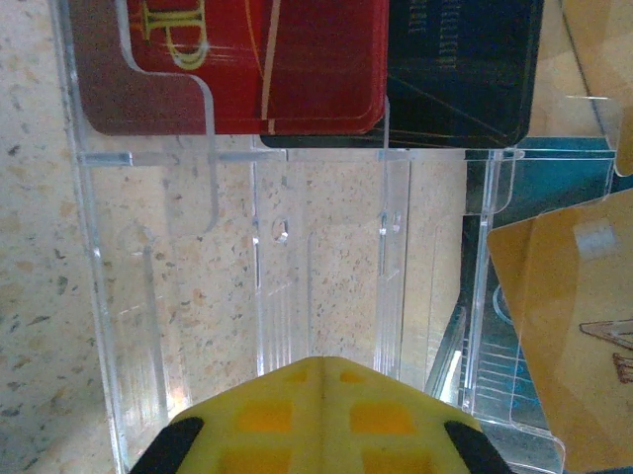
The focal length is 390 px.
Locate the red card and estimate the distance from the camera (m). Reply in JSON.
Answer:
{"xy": [247, 59], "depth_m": 0.067}

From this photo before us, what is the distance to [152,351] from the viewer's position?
3.78 inches

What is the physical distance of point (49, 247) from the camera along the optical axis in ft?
0.239

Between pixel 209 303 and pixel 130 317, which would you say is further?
pixel 209 303

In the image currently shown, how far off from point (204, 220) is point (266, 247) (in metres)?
0.031

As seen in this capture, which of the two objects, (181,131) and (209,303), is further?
(209,303)

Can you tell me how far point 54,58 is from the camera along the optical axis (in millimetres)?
70

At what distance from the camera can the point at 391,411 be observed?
0.224 ft

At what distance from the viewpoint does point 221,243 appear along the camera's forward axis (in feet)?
0.373

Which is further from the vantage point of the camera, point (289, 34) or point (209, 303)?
point (209, 303)

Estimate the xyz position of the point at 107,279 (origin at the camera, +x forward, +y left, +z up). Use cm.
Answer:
(8.4, 4.6, -1.0)

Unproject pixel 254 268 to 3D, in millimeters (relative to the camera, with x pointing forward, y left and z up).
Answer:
(129, 21, -11)

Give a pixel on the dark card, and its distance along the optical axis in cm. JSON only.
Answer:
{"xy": [460, 69], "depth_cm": 7.5}

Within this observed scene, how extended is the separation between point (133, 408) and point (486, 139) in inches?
3.98

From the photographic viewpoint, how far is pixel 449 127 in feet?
0.255

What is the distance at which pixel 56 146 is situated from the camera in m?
0.072

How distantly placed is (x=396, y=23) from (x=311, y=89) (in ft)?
0.074

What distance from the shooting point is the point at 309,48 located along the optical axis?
66mm

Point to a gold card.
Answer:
[564,326]

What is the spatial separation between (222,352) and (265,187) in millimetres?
55
